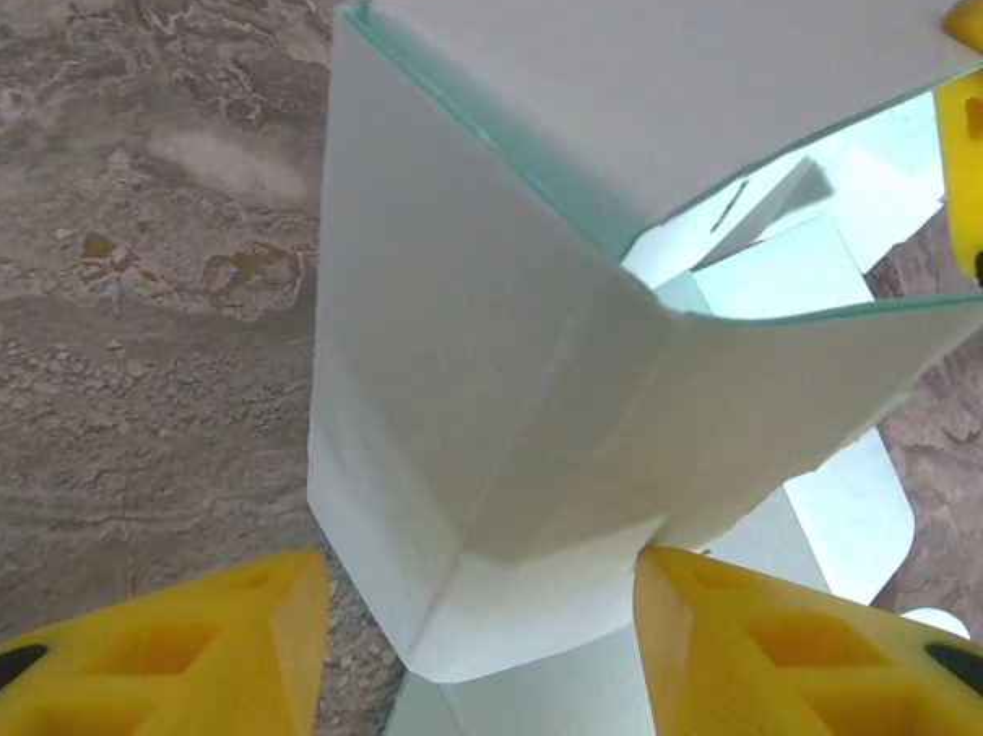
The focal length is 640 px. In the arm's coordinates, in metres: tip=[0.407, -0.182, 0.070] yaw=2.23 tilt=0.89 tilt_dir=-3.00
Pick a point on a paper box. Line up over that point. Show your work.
Paper box: at (522, 419)
Where the gripper would land: (480, 586)
Gap right in the image ≈ -0.015 m (measured parallel to the ground, though from here the point appears right of the landing spot)
Gap up in the image ≈ 0.018 m
Image right, in the arm's axes = (cos(yaw), sin(yaw)) = (cos(2.23), sin(2.23)) = (-0.612, 0.790)
Image up, in the arm's axes = (-sin(yaw), cos(yaw)) = (-0.790, -0.612)
Move = gap right × image right + gap up × image up = -0.015 × (-0.612, 0.790) + 0.018 × (-0.790, -0.612) = (-0.005, -0.023) m
Target = tip + move = (0.407, -0.182) + (-0.005, -0.023) = (0.402, -0.205) m
Distance to move = √((-0.005)² + (-0.023)²) = 0.024 m
Lined up to begin with (within 0.02 m)? 0.024 ≥ 0.02, so no
